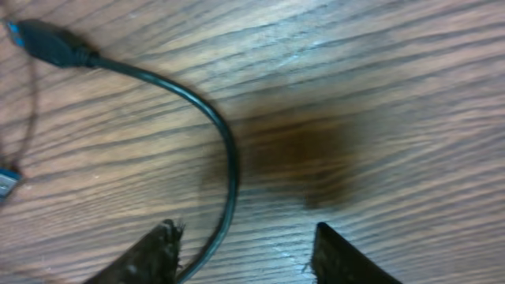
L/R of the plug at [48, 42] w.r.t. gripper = left
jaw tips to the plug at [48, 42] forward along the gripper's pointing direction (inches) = 1.9
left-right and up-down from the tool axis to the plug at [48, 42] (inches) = left by 3.5, up by 2.5
